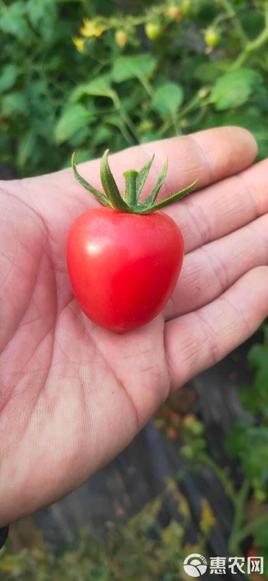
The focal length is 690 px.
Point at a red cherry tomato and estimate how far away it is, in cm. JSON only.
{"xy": [123, 265], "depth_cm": 21.4}
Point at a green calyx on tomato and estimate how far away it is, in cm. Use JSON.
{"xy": [130, 189], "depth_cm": 21.9}
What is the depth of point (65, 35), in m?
0.298
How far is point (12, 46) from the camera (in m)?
0.302
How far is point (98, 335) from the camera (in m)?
0.245
